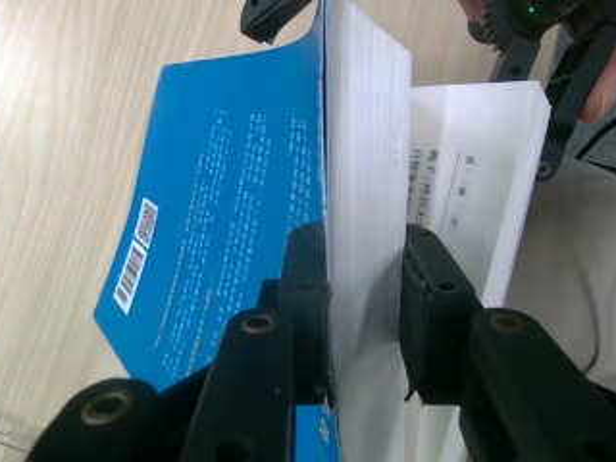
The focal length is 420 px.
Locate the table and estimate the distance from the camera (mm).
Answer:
(18, 174), 321 mm

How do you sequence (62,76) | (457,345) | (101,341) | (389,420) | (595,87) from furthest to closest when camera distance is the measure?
(62,76), (101,341), (595,87), (389,420), (457,345)

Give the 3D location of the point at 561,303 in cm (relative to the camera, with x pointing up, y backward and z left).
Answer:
(-6.3, -35.4, -22.0)

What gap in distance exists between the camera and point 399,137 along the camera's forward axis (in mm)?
93

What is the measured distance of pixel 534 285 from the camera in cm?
36.1

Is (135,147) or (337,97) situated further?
(135,147)

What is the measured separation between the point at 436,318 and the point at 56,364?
1.026 ft

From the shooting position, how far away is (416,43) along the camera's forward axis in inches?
12.11

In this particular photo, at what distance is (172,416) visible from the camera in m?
0.064

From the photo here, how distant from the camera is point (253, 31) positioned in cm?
16.7

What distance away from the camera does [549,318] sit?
0.356m

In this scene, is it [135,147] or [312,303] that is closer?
[312,303]

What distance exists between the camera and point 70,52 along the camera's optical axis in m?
0.330

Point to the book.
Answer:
[230, 222]

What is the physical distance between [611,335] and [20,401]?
0.463m

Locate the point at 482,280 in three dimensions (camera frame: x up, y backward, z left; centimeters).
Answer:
(-1.5, -12.3, -5.2)

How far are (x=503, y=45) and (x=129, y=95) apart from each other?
0.893 ft

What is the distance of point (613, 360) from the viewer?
0.345 meters

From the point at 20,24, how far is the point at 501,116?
382mm
